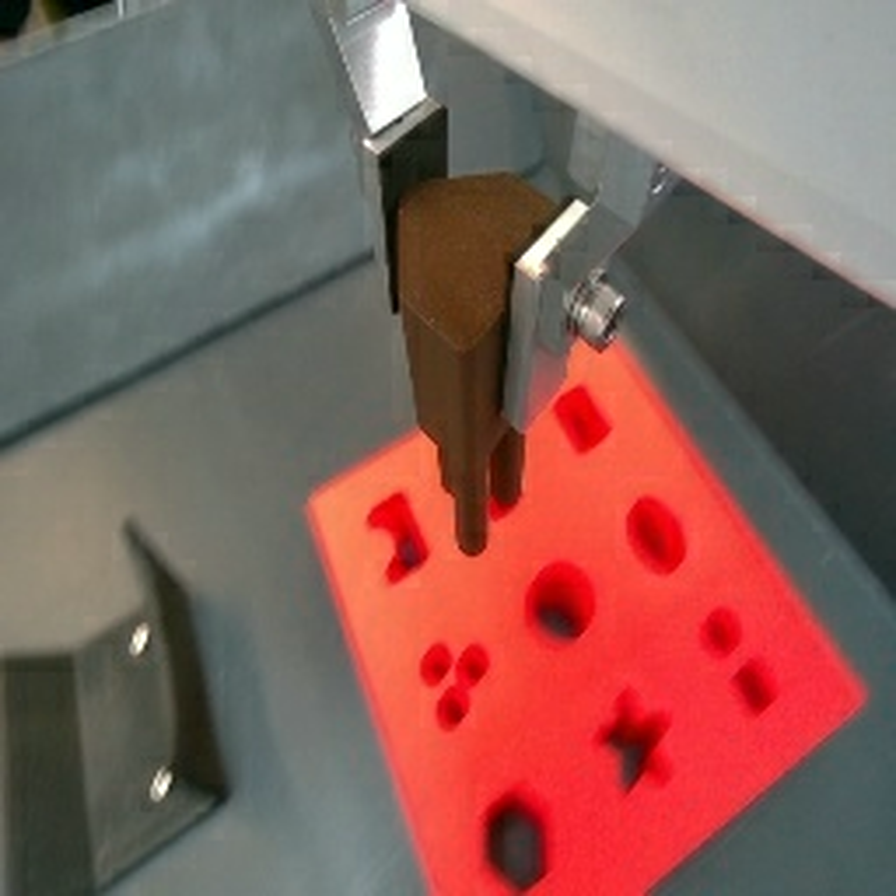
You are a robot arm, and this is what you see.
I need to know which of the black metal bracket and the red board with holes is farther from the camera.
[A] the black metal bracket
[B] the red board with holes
A
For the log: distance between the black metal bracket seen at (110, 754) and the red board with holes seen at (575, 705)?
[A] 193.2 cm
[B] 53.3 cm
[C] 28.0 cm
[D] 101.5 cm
C
